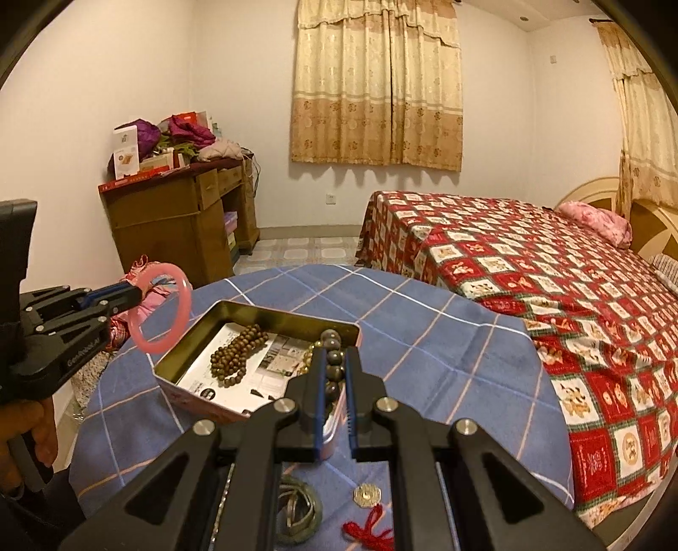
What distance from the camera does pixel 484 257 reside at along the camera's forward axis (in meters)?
0.56

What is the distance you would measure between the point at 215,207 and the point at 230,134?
3.571 feet

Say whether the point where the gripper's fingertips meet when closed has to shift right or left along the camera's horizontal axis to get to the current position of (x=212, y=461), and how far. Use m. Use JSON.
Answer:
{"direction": "left", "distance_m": 0.031}

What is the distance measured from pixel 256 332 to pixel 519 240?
89.2 centimetres

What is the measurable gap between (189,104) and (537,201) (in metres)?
3.48

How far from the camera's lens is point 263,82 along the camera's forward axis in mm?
1595

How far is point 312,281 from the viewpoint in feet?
1.50

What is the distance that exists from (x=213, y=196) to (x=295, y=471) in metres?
1.30

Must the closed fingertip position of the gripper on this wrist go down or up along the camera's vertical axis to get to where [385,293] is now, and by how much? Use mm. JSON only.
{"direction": "up", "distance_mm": 28}

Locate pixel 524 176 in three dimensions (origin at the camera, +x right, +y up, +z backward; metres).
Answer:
(2.065, 1.198, -2.010)

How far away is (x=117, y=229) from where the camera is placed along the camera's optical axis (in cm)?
100.1

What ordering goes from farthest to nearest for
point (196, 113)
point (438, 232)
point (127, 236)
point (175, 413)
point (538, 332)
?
point (196, 113) > point (127, 236) > point (438, 232) > point (538, 332) > point (175, 413)

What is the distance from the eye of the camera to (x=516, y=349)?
27.0cm

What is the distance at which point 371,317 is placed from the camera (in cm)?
37.9

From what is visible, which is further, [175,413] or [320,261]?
[320,261]

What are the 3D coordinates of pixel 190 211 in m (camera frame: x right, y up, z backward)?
(-0.639, 0.353, -1.019)

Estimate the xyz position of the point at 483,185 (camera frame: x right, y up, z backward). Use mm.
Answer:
(1518, 1032, -2114)

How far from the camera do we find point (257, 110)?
172.8 cm

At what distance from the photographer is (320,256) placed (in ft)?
6.59

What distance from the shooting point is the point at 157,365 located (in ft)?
0.75

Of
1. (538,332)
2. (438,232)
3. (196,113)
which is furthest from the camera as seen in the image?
(196,113)

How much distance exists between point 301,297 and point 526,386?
35.5 cm

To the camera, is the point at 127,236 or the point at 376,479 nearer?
the point at 376,479

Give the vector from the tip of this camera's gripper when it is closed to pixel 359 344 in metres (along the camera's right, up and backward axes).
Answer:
(0.029, -0.022, -0.142)

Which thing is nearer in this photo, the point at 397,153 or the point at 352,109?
the point at 352,109

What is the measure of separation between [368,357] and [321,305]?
124 mm

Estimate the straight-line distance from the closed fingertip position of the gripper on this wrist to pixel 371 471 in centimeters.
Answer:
14.3
